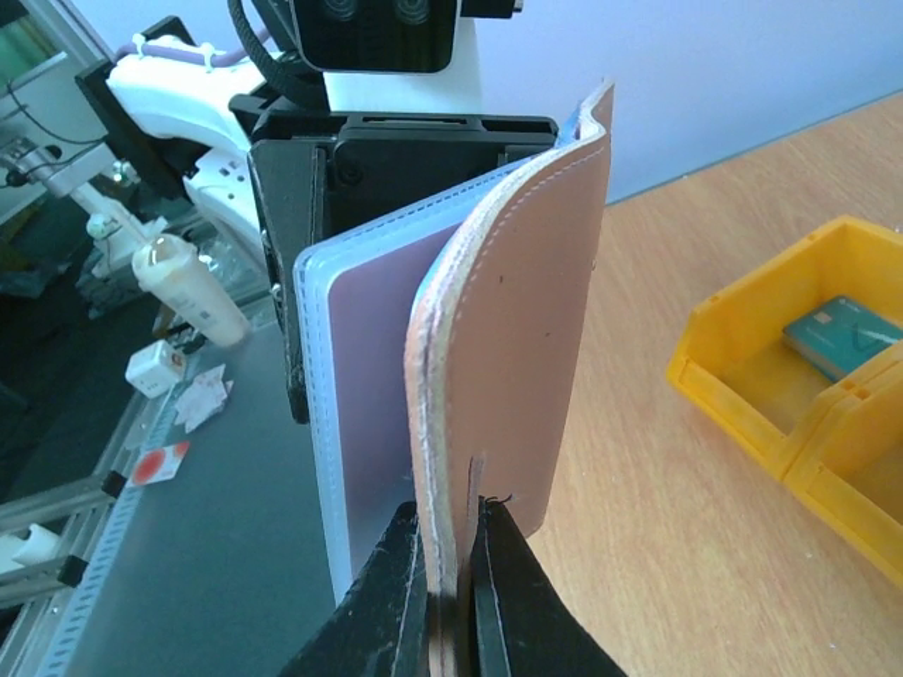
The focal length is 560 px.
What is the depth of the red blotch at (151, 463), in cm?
68.6
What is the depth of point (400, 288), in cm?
7.8
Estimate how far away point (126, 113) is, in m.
0.415
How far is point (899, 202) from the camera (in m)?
0.504
